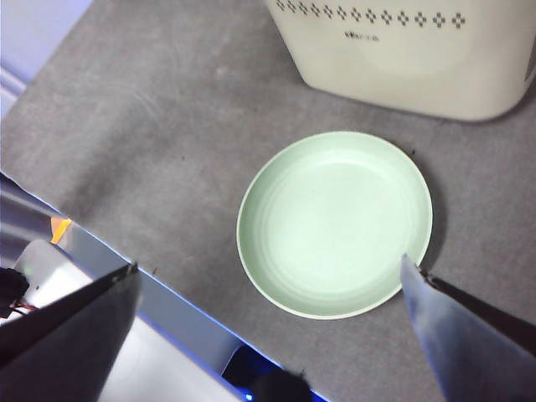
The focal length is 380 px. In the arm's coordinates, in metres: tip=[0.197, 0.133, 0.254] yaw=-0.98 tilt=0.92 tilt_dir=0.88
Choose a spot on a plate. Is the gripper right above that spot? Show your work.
Plate: pixel (336, 222)
Going straight down, the gripper lands at: (369, 353)
Offset right in the image ≈ -0.019 m
Offset up in the image ≈ 0.127 m
Image right, in the arm's axes = (cos(yaw), sin(yaw)) = (cos(-0.98), sin(-0.98)) = (0.557, -0.830)
Image up, in the arm's axes = (-sin(yaw), cos(yaw)) = (0.830, 0.557)
Move = offset right × image right + offset up × image up = -0.019 × (0.557, -0.830) + 0.127 × (0.830, 0.557) = (0.095, 0.087) m
Goal = tip + move = (0.197, 0.133) + (0.095, 0.087) = (0.292, 0.220) m
Distance to move = √(0.095² + 0.087²) = 0.129 m
Lined up (within 0.02 m)? 0.129 ≥ 0.02, so no
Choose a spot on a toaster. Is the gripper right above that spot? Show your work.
Toaster: pixel (403, 50)
Going straight down, the gripper lands at: (369, 353)
Offset right in the image ≈ 0.069 m
Offset up in the image ≈ 0.223 m
Image right, in the arm's axes = (cos(yaw), sin(yaw)) = (cos(-0.98), sin(-0.98)) = (0.557, -0.830)
Image up, in the arm's axes = (-sin(yaw), cos(yaw)) = (0.830, 0.557)
Move = offset right × image right + offset up × image up = 0.069 × (0.557, -0.830) + 0.223 × (0.830, 0.557) = (0.224, 0.067) m
Goal = tip + move = (0.197, 0.133) + (0.224, 0.067) = (0.421, 0.200) m
Distance to move = √(0.224² + 0.067²) = 0.234 m
Lined up (within 0.02 m)? 0.234 ≥ 0.02, so no
